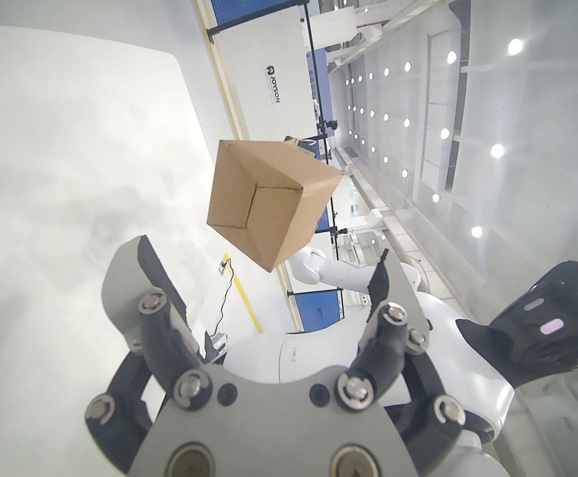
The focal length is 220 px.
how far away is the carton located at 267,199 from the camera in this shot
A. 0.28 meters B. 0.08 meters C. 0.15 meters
C.
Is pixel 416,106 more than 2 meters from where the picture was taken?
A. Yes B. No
A.
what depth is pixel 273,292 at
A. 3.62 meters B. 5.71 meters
A.
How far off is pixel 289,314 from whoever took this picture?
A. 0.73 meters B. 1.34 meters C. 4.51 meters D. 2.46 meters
C.
